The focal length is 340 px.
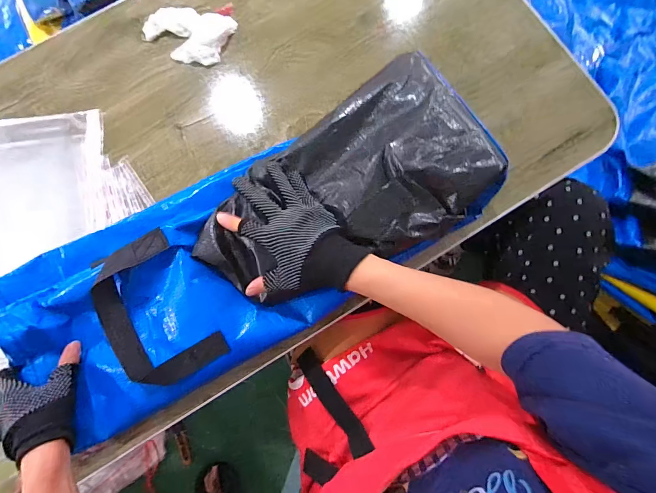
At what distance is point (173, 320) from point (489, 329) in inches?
13.90

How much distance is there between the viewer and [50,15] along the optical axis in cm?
89.3

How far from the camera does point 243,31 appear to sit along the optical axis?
522mm

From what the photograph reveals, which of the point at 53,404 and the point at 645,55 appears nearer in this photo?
the point at 53,404

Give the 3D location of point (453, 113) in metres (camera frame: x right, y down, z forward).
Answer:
(0.143, -0.152, 0.390)

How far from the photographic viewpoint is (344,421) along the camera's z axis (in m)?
0.45

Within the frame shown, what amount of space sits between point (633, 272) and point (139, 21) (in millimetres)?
965

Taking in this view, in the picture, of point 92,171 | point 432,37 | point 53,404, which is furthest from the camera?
point 432,37

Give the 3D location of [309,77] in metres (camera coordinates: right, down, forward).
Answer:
(-0.029, -0.257, 0.514)

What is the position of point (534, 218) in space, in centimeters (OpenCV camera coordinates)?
(28.7, -3.9, 47.9)

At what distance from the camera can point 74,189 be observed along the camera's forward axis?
18.75 inches

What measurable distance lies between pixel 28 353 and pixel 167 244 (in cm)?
20.3

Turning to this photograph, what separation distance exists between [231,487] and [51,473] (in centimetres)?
61.9

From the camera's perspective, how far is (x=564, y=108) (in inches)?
20.08

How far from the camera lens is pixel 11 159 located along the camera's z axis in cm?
48.7

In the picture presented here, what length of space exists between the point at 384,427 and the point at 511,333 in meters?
0.21

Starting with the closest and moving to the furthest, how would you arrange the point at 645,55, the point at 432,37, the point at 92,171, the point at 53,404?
the point at 53,404 → the point at 92,171 → the point at 432,37 → the point at 645,55

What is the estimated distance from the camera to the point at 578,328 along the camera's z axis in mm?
453

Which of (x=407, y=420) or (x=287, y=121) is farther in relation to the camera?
(x=287, y=121)

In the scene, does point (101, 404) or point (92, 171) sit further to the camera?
point (92, 171)

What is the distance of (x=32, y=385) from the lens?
378 mm

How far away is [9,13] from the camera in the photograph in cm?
95.9

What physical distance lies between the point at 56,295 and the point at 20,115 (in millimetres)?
298
